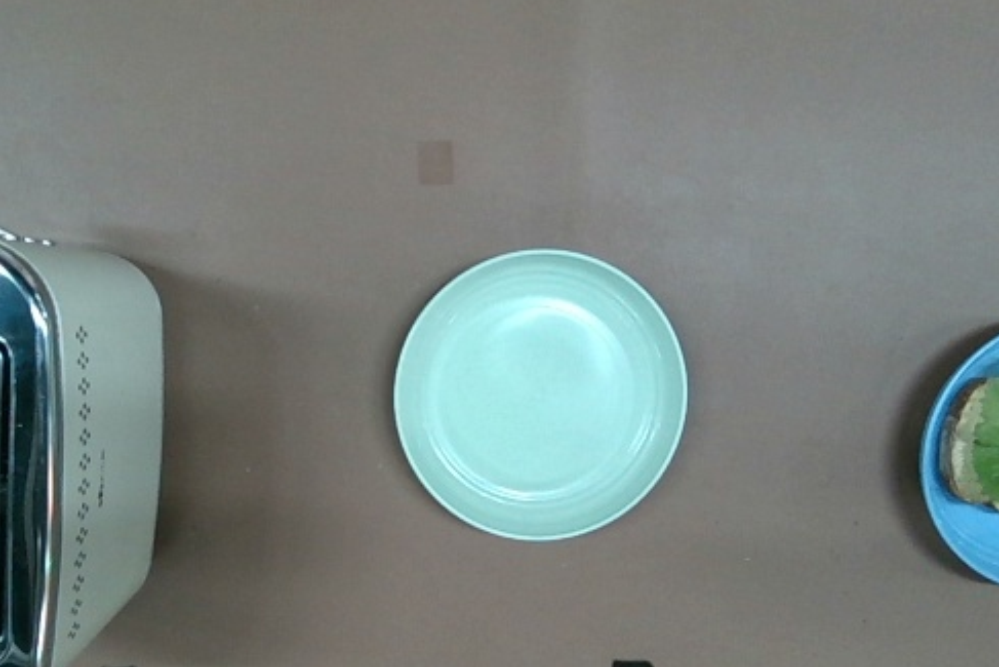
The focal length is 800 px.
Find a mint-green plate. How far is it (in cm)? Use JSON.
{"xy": [540, 395], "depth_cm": 55.7}
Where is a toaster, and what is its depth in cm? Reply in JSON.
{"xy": [11, 351], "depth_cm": 37.0}
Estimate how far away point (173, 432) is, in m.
0.562
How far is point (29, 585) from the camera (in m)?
0.389
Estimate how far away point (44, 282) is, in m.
0.379
